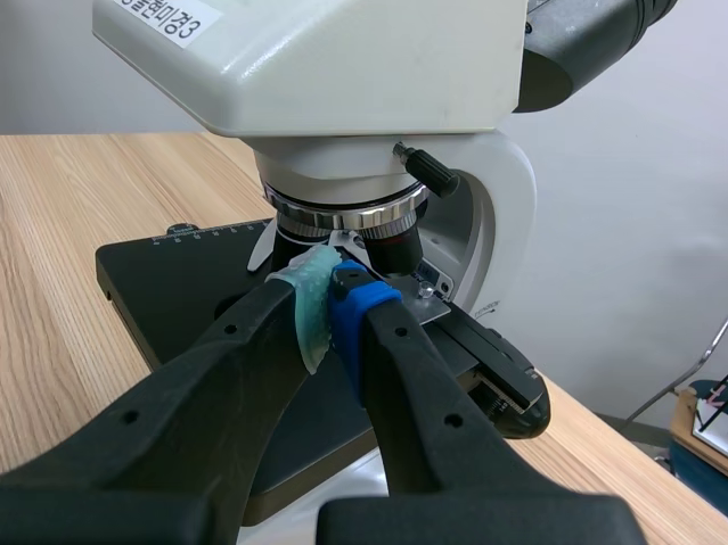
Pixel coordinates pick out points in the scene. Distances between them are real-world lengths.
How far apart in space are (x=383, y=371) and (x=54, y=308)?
1.398 feet

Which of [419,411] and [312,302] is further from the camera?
[312,302]

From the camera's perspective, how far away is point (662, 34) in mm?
846

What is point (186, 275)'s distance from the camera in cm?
19.8

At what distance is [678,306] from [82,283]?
1302 millimetres

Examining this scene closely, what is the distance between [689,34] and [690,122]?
0.577 ft

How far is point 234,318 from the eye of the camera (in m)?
0.10

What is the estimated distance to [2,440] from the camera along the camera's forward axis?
301 millimetres

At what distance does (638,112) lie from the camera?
938mm

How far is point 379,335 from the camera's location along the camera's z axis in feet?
0.29

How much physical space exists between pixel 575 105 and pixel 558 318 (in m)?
0.61

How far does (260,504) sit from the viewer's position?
129mm

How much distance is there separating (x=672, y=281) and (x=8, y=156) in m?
1.38

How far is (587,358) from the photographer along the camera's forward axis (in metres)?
1.31

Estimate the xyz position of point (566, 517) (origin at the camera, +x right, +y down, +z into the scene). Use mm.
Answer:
(20, 24, 44)

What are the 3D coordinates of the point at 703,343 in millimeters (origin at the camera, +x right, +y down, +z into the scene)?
(893, 186, 1142)

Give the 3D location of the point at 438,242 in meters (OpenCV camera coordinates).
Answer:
(0.042, -0.017, 0.251)

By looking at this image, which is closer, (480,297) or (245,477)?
(245,477)

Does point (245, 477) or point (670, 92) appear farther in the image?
point (670, 92)

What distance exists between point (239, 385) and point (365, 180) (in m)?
0.08

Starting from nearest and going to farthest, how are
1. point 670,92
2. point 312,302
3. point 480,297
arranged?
point 312,302
point 480,297
point 670,92

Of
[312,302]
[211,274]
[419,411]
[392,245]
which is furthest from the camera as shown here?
[211,274]

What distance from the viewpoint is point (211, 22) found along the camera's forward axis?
3.77 inches
